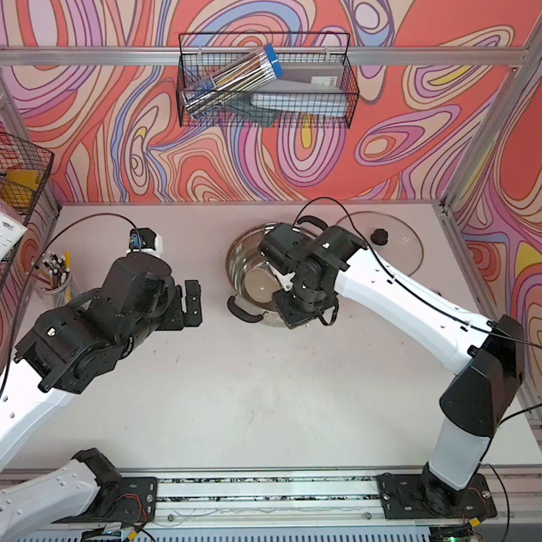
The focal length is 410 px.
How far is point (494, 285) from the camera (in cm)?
106.1
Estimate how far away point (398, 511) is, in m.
0.733
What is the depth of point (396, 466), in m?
0.796
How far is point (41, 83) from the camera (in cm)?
96.9
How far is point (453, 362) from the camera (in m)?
0.472
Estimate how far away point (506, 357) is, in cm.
49.8
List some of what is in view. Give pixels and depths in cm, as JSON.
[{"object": "white grey box in basket", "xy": [300, 87], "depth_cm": 90.1}, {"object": "yellow object in basket", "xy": [17, 189], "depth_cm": 79.5}, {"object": "tube of pencils blue cap", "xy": [241, 77], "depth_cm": 80.0}, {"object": "clear pen holder cup", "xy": [50, 271], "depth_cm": 86.1}]
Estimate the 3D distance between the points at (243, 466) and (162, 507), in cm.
16.5
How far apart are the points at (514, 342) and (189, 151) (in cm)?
87.6
